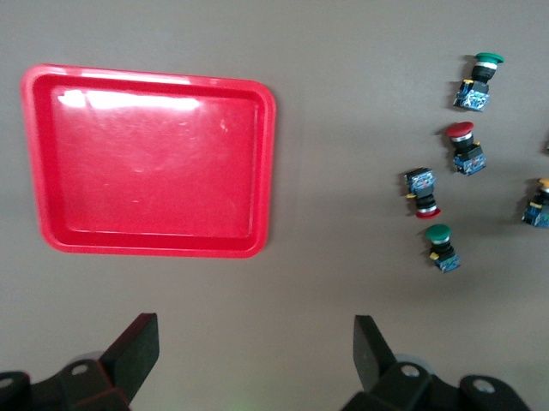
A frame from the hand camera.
Please say whether the red tray at column 151, row 163 is too wide for gripper fingers that open to 0.25 m. Answer yes or no.
Yes
When the red tray at column 151, row 163 is moved to the red-capped button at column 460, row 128, does it go right or left in the photo?
Right
